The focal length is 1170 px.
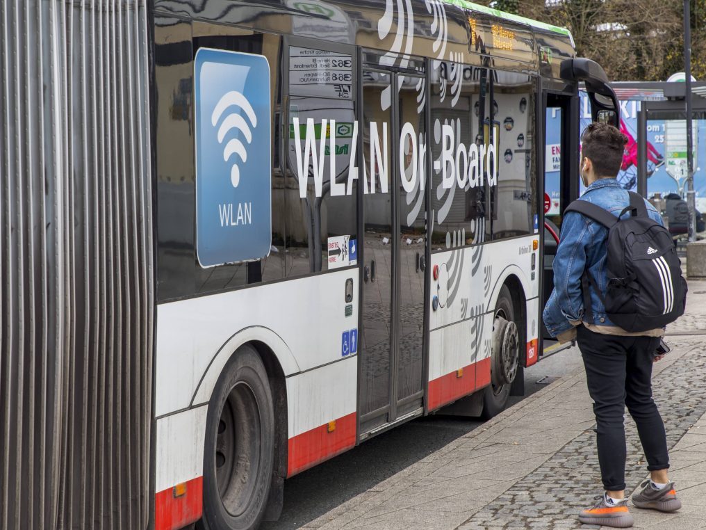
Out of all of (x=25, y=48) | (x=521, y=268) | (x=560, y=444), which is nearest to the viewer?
(x=25, y=48)

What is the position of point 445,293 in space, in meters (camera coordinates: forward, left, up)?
(7.78, -0.62, -0.19)

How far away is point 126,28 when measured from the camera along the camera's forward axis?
446 cm

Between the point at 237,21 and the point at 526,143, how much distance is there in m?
4.43

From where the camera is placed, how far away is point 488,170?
28.3 ft

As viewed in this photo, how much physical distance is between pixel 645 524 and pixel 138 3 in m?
3.21

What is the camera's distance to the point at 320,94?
6.09 m

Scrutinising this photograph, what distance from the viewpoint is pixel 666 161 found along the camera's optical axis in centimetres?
2899

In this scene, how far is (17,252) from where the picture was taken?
3.94 metres

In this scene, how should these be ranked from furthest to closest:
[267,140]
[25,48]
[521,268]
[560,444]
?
[521,268] → [560,444] → [267,140] → [25,48]

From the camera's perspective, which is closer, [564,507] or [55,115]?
[55,115]

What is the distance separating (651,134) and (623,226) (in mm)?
28210

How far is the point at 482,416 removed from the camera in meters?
8.95

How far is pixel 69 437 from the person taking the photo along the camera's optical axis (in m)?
4.26

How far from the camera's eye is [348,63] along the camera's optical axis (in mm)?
6404

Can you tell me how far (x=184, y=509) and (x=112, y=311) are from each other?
40.6 inches

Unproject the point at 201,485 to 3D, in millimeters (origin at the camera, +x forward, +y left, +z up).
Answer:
(5082, 658, -957)

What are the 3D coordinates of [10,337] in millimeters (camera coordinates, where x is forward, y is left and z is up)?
(3933, 1148, -243)

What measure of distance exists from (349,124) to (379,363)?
56.1 inches

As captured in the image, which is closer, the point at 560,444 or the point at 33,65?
the point at 33,65

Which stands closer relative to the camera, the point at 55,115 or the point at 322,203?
the point at 55,115

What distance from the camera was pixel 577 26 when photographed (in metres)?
35.7

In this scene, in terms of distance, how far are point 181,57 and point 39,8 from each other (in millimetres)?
845
